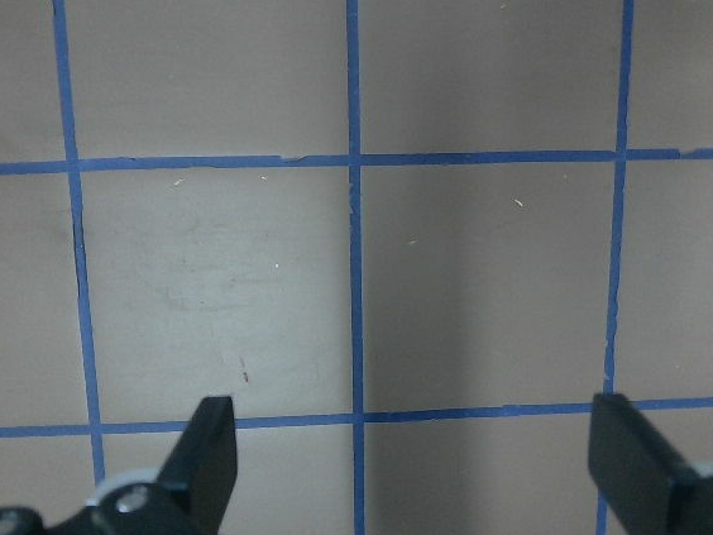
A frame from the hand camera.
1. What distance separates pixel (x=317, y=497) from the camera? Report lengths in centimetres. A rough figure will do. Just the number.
57
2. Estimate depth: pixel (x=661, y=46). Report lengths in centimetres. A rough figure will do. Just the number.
51
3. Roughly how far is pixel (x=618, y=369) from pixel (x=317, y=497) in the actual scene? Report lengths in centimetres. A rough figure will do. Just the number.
31
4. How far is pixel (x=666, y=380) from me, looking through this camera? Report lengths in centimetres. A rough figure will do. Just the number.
56
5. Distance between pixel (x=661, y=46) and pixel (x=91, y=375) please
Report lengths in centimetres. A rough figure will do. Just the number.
58
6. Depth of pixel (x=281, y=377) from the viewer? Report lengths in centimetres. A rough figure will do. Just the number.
54
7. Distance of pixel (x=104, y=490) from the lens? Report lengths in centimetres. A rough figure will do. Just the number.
55
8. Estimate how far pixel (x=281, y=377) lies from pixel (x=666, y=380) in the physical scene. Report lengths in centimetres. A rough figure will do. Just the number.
37
